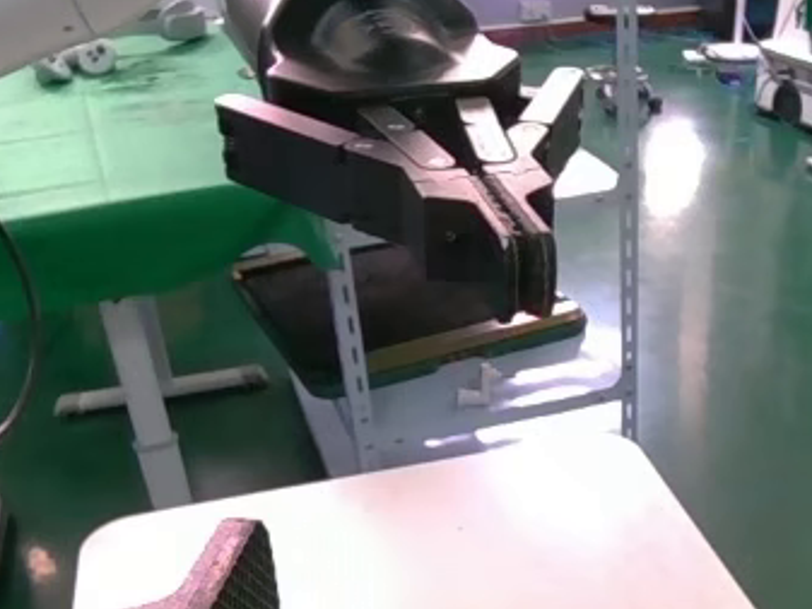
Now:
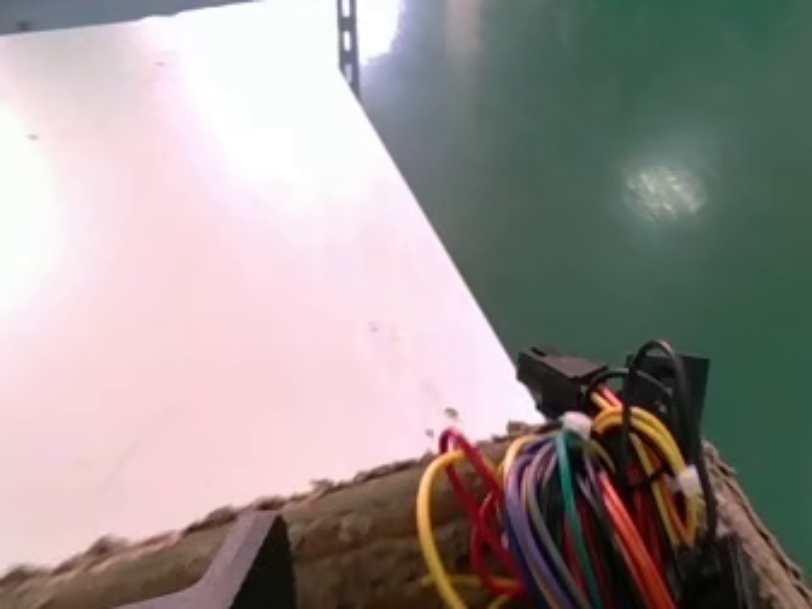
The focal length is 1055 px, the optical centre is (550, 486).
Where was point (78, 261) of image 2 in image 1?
out of view
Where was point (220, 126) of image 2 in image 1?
[582, 517]
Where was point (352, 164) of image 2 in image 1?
[675, 540]
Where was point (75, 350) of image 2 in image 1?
out of view
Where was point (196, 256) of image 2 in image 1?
[577, 607]
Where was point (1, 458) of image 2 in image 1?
out of view
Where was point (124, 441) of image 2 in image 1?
out of view
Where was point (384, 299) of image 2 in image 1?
out of view
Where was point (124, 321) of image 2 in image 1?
out of view
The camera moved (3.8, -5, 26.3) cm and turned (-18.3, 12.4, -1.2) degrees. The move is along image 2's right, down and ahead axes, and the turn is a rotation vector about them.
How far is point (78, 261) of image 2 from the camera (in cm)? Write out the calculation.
Same point in image 1: out of view, so can't triangulate
Estimated depth ≈ 62.0 cm
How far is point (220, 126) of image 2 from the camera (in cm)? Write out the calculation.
Same point in image 1: (582, 517)
Lens distortion: small
With the camera's turn undone = (582, 517) rotated by (18.3, -12.4, 1.2) degrees = (349, 165)
Shift in x = 349 - 220 = 129 px
Pixels from centre = 349 - 550 = -201 px
Depth = (focal length × move right - pixels from centre × move ahead) / shift = (1055 × 3.8 - (-201) × 26.3) / 129 = (4009 - (-5286.3)) / 129 = 9295.3 / 129 = 72.1 cm
